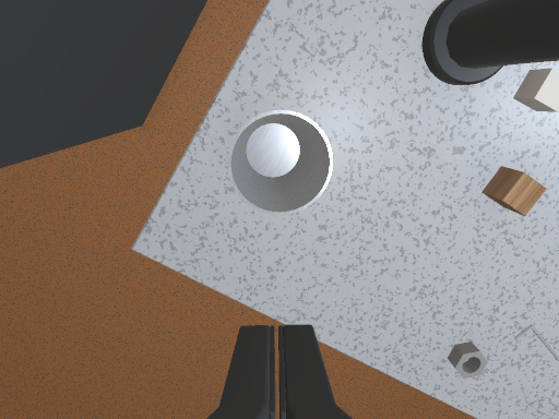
**Question:** Of the hex key at column 539, row 337 and the cup at column 280, row 163, is the latter farther from the camera? True or false?
**Answer:** False

**Question:** I'm trying to figure out if the block at column 514, row 190 or the nut at column 470, row 364 is closer to the camera. Which?
**Answer:** The block

**Question:** Is the surface at column 539, row 28 less than 0.2 metres from the camera? True or false?
**Answer:** False

**Question:** From the cup at column 280, row 163, how far is the hex key at column 539, row 337?
**Answer:** 0.425 metres

**Question:** Can you tell me whether the surface at column 61, row 21 or the surface at column 45, row 169 is closer to the camera?
**Answer:** The surface at column 61, row 21

